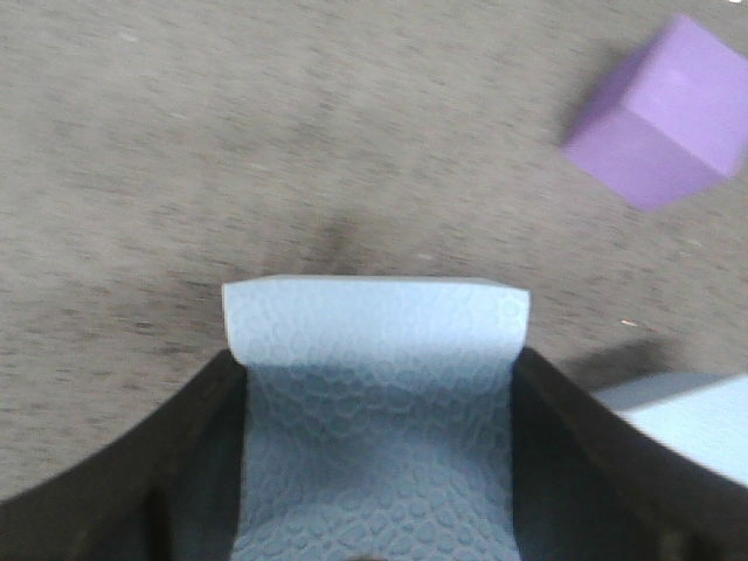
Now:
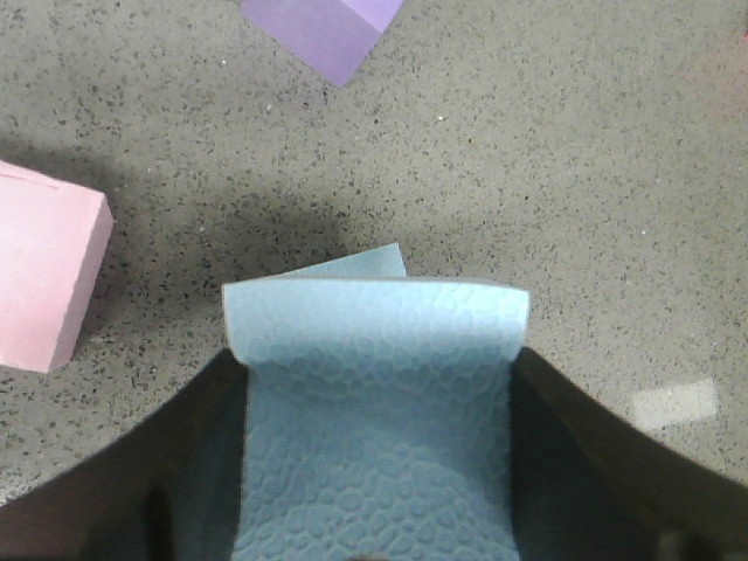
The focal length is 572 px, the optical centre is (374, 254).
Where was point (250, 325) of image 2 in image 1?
moved
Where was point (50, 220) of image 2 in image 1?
hidden
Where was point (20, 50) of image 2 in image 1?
[396, 199]
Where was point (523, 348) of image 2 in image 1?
on the gripper
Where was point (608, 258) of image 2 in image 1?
out of view
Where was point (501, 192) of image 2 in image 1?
out of view
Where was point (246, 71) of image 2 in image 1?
[565, 204]
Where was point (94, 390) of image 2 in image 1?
hidden
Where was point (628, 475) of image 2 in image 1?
on the gripper
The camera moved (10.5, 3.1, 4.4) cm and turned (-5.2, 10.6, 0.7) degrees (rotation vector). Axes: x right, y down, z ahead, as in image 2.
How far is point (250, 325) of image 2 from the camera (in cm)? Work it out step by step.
Match in image 1: it moved, so can't triangulate
Depth by eye ≈ 10.8 cm
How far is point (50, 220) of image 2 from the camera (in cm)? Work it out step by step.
Match in image 1: hidden, so can't triangulate
Depth by eye ≈ 18.3 cm
